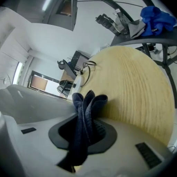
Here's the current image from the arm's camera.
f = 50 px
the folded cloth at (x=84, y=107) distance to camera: 3.7 inches
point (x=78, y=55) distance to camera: 41.5 inches
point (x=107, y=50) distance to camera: 6.2 inches
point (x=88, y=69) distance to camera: 10.4 inches
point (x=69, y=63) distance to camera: 39.6 inches
